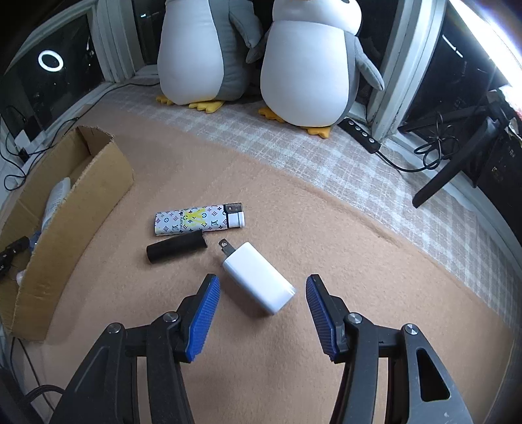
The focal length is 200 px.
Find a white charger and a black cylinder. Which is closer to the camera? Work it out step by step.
White charger: pixel (258, 277), depth: about 12.2 cm
Black cylinder: pixel (176, 249), depth: about 15.2 cm
Comparison: 12.2 < 15.2
Closer to the camera: white charger
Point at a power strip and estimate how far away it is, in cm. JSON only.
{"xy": [360, 133], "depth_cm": 23.8}
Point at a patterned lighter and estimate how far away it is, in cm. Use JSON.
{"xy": [199, 219], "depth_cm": 16.6}
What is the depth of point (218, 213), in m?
0.169
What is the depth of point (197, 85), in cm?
22.9
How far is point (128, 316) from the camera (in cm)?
13.4
